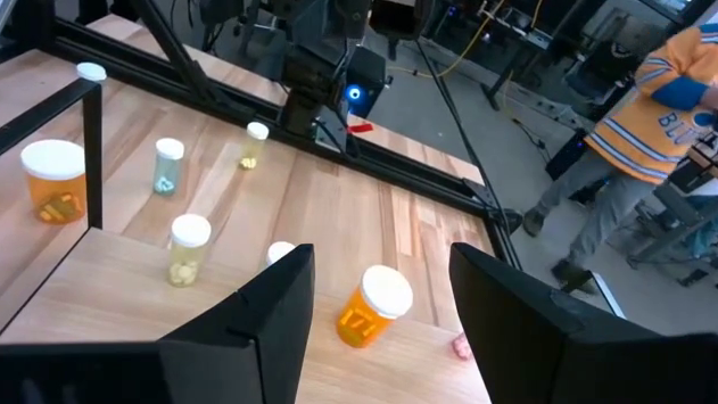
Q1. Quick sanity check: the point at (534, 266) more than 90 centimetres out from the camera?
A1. Yes

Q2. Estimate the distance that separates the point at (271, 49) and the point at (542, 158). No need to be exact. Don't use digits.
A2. Two hundred sixty-five centimetres

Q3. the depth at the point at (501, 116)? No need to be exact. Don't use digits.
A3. Three hundred ninety-four centimetres

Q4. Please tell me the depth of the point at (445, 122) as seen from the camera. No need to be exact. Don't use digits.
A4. Three hundred seventeen centimetres

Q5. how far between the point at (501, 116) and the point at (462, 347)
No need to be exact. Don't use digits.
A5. Three hundred ninety-eight centimetres

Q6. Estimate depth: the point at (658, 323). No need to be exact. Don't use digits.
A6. Two hundred twenty-eight centimetres

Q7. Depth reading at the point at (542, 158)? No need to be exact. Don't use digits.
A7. Three hundred fifty-five centimetres

